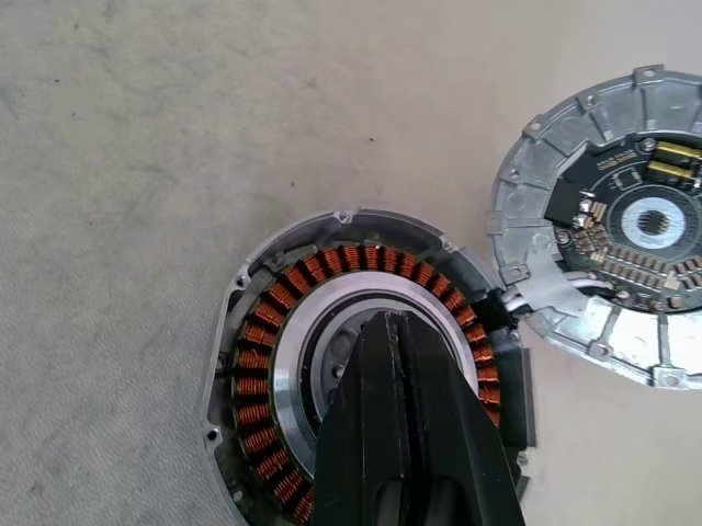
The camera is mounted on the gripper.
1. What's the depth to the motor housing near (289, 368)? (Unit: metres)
I'd estimate 0.095 metres.
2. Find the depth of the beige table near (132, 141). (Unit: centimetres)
That's 13.1 centimetres.
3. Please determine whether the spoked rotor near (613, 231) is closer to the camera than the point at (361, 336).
no
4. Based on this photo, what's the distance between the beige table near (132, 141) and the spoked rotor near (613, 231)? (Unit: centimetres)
Just about 14.3 centimetres.
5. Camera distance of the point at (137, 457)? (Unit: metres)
About 0.101 metres.
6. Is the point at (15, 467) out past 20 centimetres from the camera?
no
